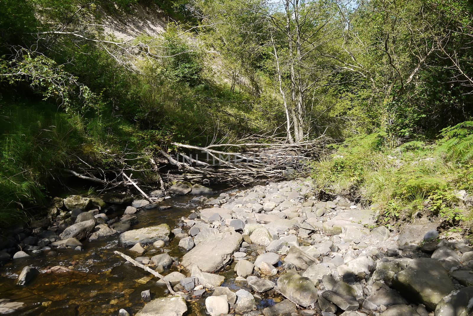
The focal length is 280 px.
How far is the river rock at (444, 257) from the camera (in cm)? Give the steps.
Edge pixels: (436, 249), (458, 266)
True size ≈ 35.2 cm
Size in pixels = √((458 - 436)² + (266 - 249)²) = 28 px
Distance from the camera = focal length · true size / size in pixels = 280 · 35.2 / 28 = 352.0 cm
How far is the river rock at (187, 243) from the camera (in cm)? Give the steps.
Edge pixels: (178, 244), (194, 244)
True size ≈ 31.1 cm
Size in pixels = 194 - 178 = 16 px
Distance from the camera = focal length · true size / size in pixels = 280 · 31.1 / 16 = 544.2 cm
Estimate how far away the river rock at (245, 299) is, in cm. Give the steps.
Edge pixels: (242, 289), (242, 313)
True size ≈ 30.4 cm
Size in pixels = 313 - 289 = 24 px
Distance from the camera = focal length · true size / size in pixels = 280 · 30.4 / 24 = 354.7 cm
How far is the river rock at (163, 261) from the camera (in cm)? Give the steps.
Edge pixels: (151, 260), (172, 260)
True size ≈ 37.1 cm
Size in pixels = 172 - 151 = 21 px
Distance from the camera = focal length · true size / size in pixels = 280 · 37.1 / 21 = 494.7 cm
